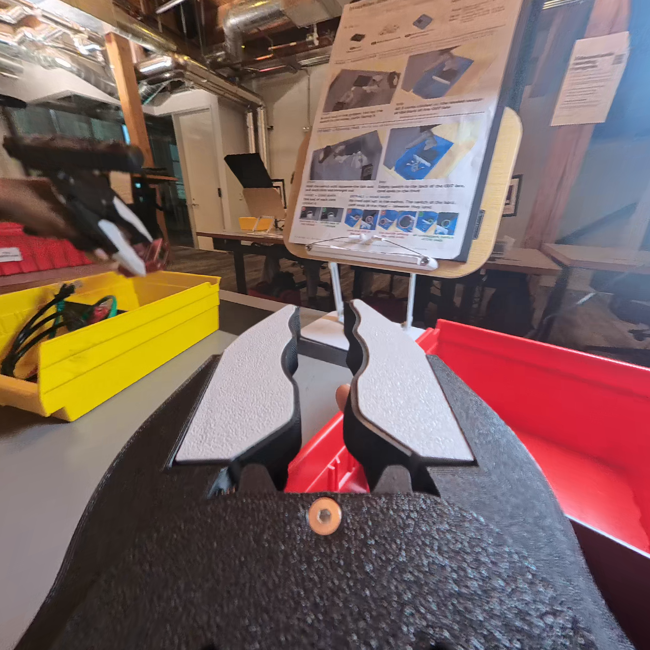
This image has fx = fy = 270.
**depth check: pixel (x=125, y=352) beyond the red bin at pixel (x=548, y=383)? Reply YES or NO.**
YES.

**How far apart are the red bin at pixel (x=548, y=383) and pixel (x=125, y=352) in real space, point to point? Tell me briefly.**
roughly 48.8 cm

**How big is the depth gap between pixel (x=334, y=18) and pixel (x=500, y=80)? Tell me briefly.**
by 256.8 cm

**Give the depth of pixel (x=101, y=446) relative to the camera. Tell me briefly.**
Looks like 27.3 cm.

